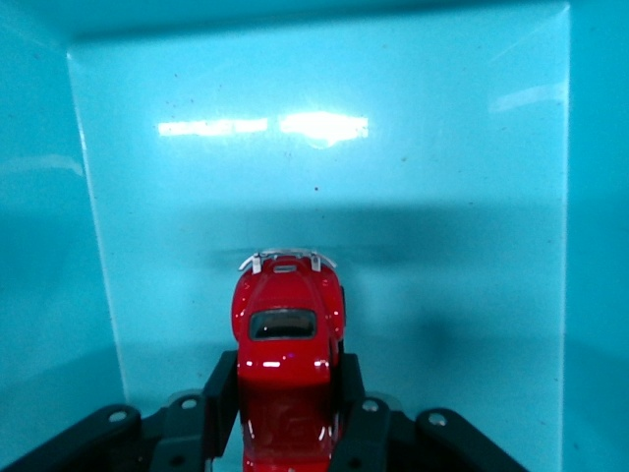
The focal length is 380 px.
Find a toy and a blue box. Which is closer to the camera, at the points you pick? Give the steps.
Toy: at (289, 305), depth ≈ 14.2 cm
Blue box: at (437, 145), depth ≈ 17.0 cm
Depths: 14.2 < 17.0
Closer: toy
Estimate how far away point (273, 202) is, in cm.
17.6
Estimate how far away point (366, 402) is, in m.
0.117
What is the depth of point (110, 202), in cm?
17.7
